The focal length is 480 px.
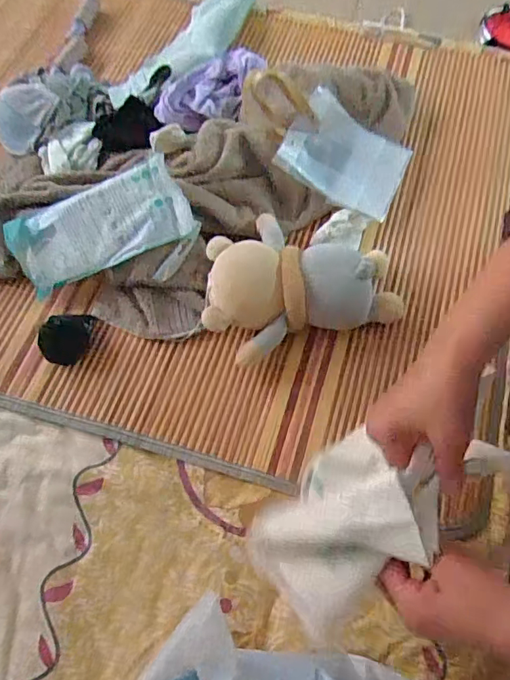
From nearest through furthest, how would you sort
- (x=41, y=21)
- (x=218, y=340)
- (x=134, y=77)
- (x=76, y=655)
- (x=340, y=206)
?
(x=76, y=655), (x=218, y=340), (x=340, y=206), (x=134, y=77), (x=41, y=21)

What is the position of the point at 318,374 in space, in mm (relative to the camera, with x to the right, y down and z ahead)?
(87, 48, 664)

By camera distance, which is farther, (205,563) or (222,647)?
(205,563)

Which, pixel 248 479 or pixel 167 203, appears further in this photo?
pixel 167 203

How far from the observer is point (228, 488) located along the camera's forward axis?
1.997 feet

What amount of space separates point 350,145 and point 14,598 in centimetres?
80.8

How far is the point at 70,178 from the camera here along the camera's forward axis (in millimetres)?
733

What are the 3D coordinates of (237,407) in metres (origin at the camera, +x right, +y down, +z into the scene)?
(-0.024, 0.093, 0.663)

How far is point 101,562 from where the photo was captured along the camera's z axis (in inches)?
22.87

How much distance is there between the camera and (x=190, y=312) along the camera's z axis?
70.5cm

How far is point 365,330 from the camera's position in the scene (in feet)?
2.280

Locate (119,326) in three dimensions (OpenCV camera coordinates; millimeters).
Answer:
(-194, -19, 699)

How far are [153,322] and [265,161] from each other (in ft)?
1.017

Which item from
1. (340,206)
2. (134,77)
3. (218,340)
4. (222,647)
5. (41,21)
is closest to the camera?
(222,647)

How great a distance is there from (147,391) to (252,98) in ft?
1.495

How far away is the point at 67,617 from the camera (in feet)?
1.822

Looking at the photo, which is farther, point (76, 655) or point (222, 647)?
point (76, 655)

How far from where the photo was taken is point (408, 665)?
520mm

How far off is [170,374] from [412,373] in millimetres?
405

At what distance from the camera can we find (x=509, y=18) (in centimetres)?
182.4

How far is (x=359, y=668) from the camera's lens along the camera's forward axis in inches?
18.54

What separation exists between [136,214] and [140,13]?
613mm

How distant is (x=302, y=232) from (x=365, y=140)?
198mm
